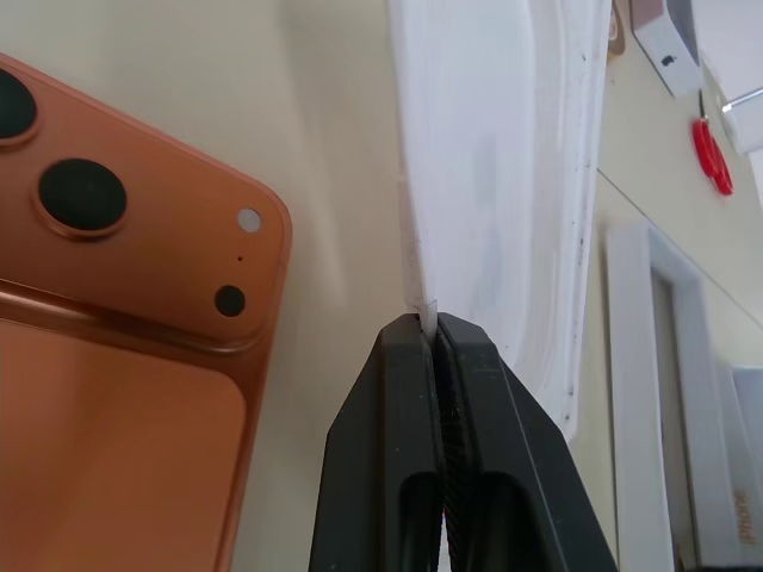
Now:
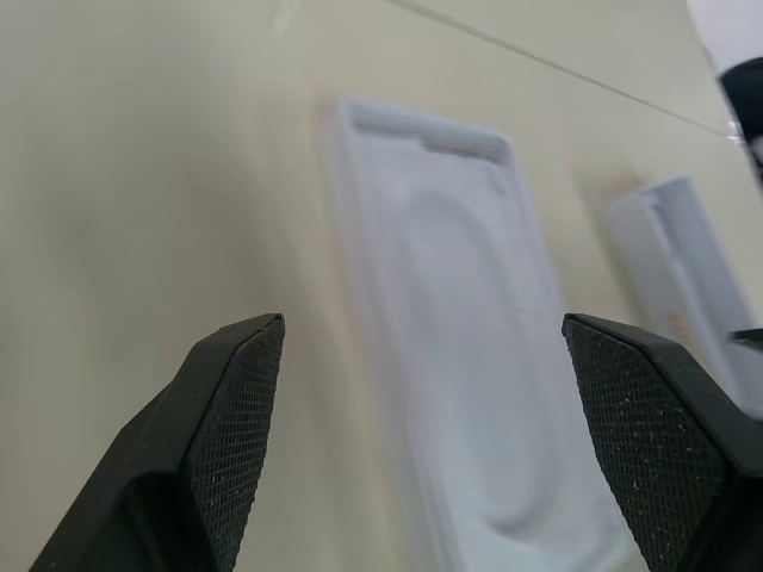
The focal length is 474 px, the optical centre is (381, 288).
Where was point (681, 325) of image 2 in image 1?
[742, 510]
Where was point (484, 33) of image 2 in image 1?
[619, 191]
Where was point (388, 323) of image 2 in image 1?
hidden
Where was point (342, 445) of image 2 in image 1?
hidden
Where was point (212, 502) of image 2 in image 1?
on the gripper
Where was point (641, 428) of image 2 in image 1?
on the gripper
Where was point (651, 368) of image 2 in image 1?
on the gripper
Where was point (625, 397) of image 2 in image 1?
on the gripper
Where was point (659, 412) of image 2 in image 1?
on the gripper
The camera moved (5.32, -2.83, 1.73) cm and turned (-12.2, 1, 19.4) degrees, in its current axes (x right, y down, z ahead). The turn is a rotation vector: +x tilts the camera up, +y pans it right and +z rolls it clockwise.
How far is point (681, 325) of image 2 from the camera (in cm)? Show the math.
Match in image 1: (742, 510)
Lens distortion: small
With the camera's turn undone = (742, 510) rotated by (12.2, -1, -19.4) degrees = (747, 277)
Parallax in x = 747 − 681 = 66 px
Pixels from centre = 747 − 381 = 366 px
Depth = (focal length × move right − pixels from centre × move ahead) / parallax = (474 × 5.32 − 366 × 1.73) / 66 = (2521.68 − 633.18) / 66 = 1888.5 / 66 = 28.6 cm
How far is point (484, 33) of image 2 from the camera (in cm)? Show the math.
Match in image 1: (619, 191)
Lens distortion: small
With the camera's turn undone = (619, 191) rotated by (12.2, -1, -19.4) degrees = (562, 1)
Parallax in x = 562 − 484 = 78 px
Pixels from centre = 562 − 381 = 181 px
Depth = (focal length × move right − pixels from centre × move ahead) / parallax = (474 × 5.32 − 181 × 1.73) / 78 = (2521.68 − 313.13) / 78 = 2208.55 / 78 = 28.3 cm
